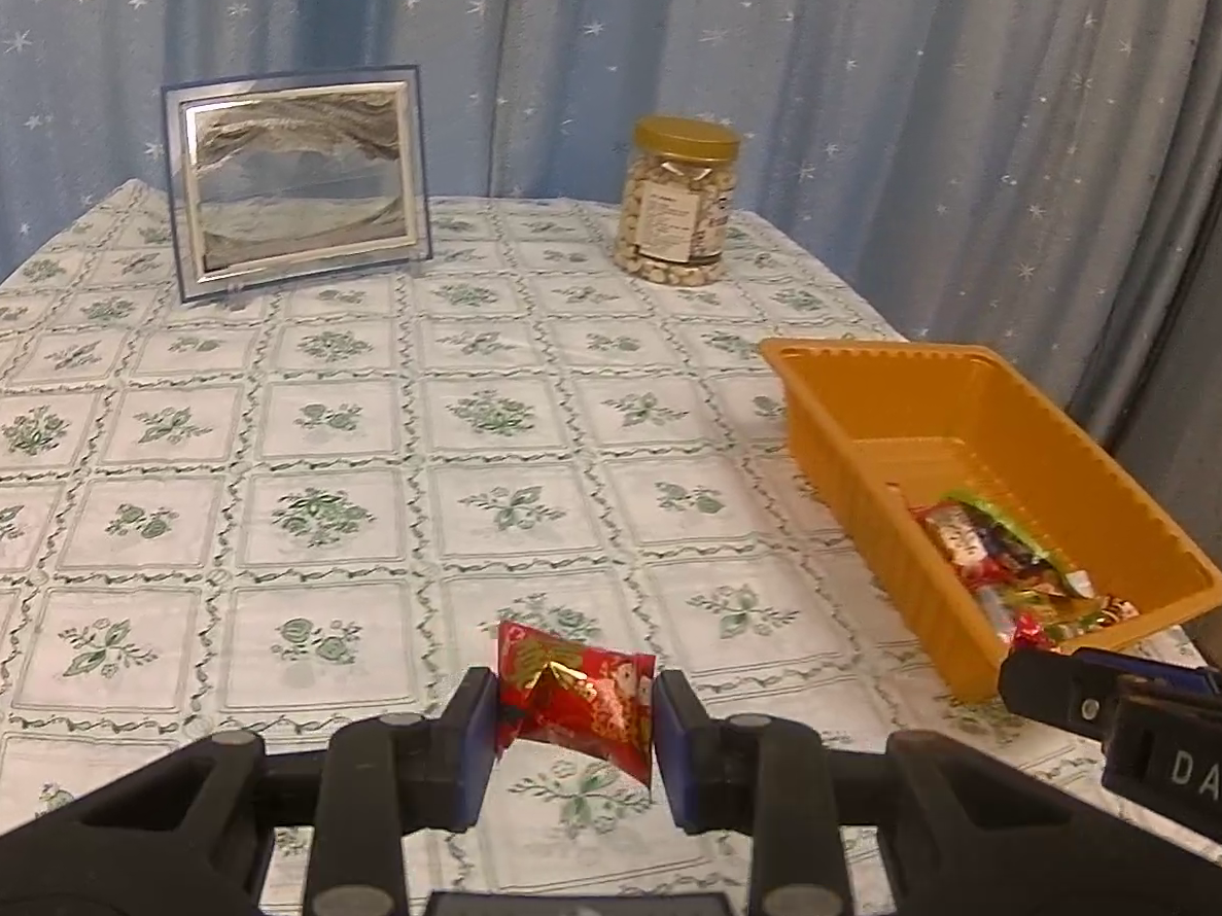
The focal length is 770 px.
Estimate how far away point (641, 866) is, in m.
0.26
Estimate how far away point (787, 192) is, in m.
0.99
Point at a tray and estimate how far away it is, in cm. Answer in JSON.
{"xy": [866, 362], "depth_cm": 48.1}
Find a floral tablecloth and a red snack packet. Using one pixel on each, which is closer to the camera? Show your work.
Floral tablecloth: at (353, 507), depth: about 39.2 cm
Red snack packet: at (580, 697), depth: about 14.5 cm
Depths: 14.5 < 39.2
Answer: red snack packet
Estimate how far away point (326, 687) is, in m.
0.30
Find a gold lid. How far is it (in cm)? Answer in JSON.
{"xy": [687, 139], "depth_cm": 59.8}
